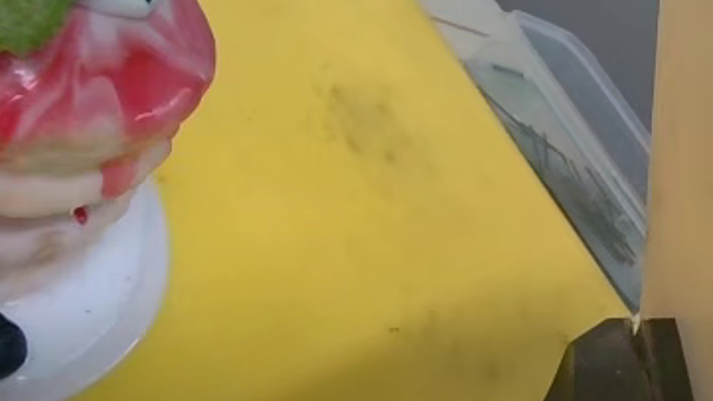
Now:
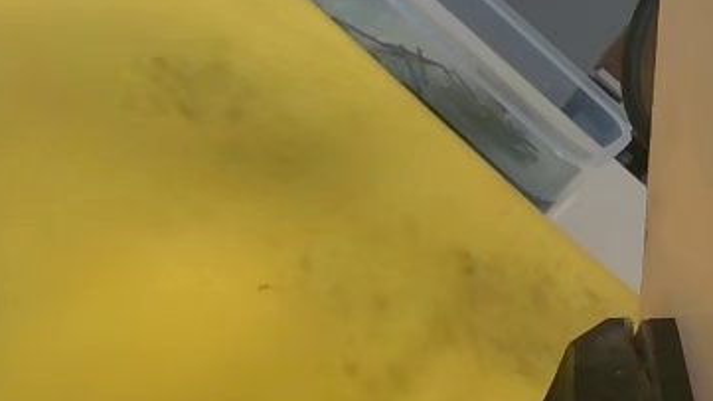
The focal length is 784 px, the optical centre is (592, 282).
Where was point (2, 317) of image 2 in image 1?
[173, 300]
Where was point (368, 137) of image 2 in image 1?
[495, 206]
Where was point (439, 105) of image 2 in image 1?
[557, 191]
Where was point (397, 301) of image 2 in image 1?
[504, 372]
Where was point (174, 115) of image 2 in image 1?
[341, 145]
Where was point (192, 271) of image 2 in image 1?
[336, 297]
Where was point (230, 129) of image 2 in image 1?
[384, 169]
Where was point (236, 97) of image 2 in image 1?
[392, 141]
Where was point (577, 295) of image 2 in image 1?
out of view
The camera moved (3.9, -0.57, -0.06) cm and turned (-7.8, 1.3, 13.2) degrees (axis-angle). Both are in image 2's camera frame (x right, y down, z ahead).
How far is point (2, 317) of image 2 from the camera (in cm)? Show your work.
Match in image 1: (173, 300)
Lens distortion: too large to triangulate
Depth ~ 19.4 cm
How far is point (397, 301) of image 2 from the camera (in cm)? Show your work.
Match in image 1: (504, 372)
Lens distortion: small
With the camera's turn undone = (504, 372) rotated by (7.8, -1.3, -13.2) degrees = (497, 286)
Shift in x = 497 - 397 = 100 px
Pixels from centre = 497 - 592 = -95 px
Depth = (focal length * move right - pixels from centre * move ahead) / shift = (784 * 3.9 - (-95) * (-0.06)) / 100 = (3057.6 - 5.7) / 100 = 3051.9 / 100 = 30.5 cm
